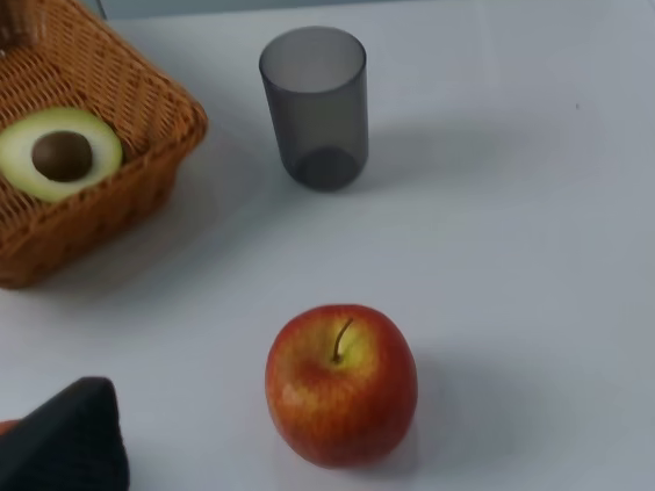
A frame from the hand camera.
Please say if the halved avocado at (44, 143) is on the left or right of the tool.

left

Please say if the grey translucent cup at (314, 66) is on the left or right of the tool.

left

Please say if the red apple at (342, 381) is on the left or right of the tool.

left

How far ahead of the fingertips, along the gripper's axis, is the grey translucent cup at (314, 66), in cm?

about 40.1 cm

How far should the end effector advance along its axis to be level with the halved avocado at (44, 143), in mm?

about 347 mm

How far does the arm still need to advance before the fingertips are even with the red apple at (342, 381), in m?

about 0.182 m

